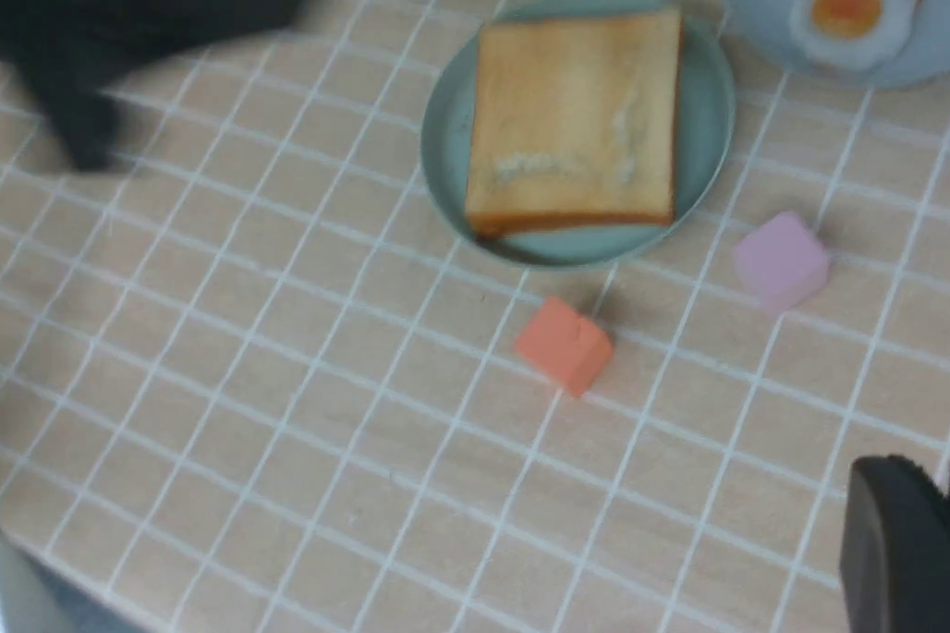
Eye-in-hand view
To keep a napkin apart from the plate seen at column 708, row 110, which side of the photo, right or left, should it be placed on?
left

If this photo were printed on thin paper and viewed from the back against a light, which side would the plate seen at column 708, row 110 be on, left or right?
left

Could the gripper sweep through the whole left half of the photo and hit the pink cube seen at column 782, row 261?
no

